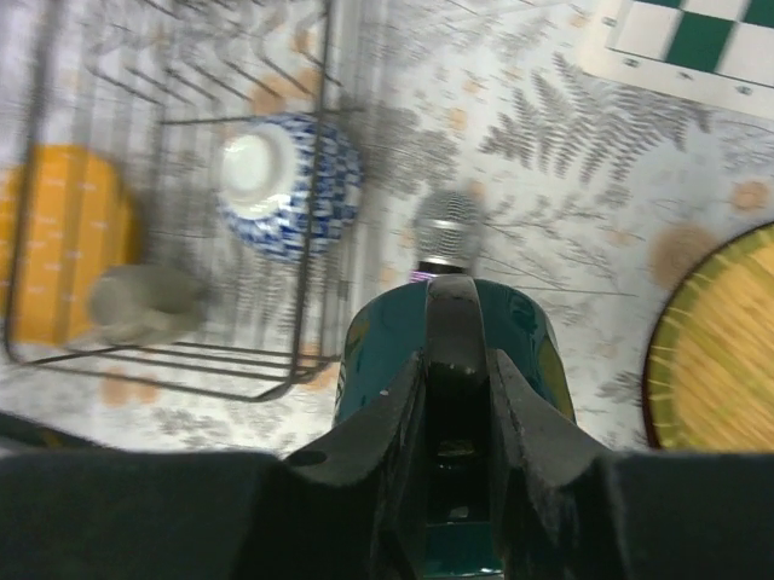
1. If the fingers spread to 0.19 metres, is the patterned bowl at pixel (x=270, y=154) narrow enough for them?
yes
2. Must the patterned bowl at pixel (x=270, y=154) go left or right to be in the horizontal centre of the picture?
right
